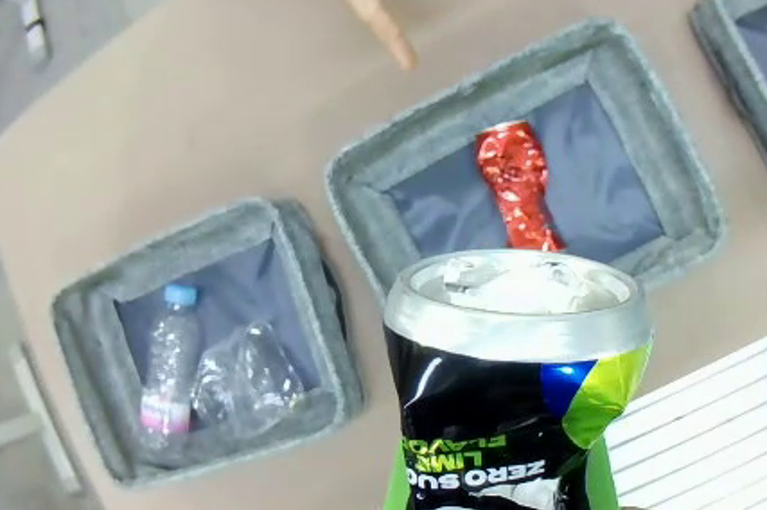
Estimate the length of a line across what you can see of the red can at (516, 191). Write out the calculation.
Physical size ≈ 4.6 cm
Edges: (497, 198), (546, 181)
Size in the image = √((546 - 497)² + (198 - 181)²) = 52 px
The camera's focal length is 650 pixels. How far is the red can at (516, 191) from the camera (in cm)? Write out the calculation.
Depth = focal length · physical size / size in the image = 650 · 4.6 / 52 = 57.5 cm
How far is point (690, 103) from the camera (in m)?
0.570
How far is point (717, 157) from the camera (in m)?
0.571
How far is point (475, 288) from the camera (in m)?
0.118
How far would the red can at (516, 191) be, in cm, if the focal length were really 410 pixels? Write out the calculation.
Depth = focal length · physical size / size in the image = 410 · 4.6 / 52 = 36.3 cm
